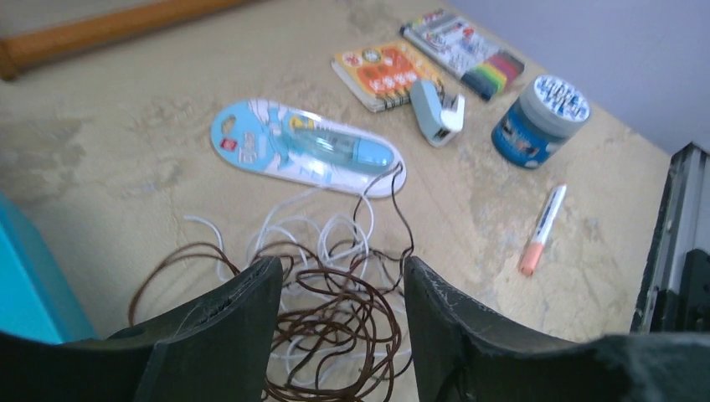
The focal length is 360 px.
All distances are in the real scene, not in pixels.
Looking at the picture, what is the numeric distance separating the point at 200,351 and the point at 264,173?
224mm

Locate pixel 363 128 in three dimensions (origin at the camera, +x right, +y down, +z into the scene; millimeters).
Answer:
(3, -72, 344)

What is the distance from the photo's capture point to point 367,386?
0.224 meters

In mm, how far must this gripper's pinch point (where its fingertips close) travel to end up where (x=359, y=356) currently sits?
111

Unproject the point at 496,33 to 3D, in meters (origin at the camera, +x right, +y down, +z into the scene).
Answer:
(0.205, -0.259, 0.541)

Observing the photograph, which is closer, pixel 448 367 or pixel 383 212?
pixel 448 367

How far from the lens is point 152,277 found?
225 mm

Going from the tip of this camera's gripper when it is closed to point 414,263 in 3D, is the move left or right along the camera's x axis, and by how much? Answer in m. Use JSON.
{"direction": "right", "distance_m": 0.028}

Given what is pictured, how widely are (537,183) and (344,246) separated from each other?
0.732 feet

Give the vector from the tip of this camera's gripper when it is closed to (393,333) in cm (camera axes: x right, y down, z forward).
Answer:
(3.0, 6.3, 9.6)

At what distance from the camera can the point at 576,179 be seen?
389 millimetres

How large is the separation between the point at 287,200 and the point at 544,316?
22.4 centimetres

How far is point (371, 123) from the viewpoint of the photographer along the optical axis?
351 mm

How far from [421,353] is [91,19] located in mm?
361

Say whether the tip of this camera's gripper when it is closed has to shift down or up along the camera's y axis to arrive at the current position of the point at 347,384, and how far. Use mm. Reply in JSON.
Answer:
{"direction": "down", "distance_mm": 86}

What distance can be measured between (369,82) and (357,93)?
0.059 feet

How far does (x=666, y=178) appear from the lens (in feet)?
1.448

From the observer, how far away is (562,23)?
486 mm

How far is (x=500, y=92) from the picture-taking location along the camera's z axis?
17.24 inches

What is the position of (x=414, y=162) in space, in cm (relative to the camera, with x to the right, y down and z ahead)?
(5.1, -4.0, 33.8)

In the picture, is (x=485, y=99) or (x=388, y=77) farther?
(x=485, y=99)

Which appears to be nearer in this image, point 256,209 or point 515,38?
point 256,209

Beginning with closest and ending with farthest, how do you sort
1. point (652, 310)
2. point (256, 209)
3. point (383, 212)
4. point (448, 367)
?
point (448, 367) → point (256, 209) → point (383, 212) → point (652, 310)

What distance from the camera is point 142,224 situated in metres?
0.241

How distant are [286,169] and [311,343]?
0.136 m

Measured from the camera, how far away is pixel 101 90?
28.9 centimetres

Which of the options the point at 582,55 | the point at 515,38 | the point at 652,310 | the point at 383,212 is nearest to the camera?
the point at 383,212
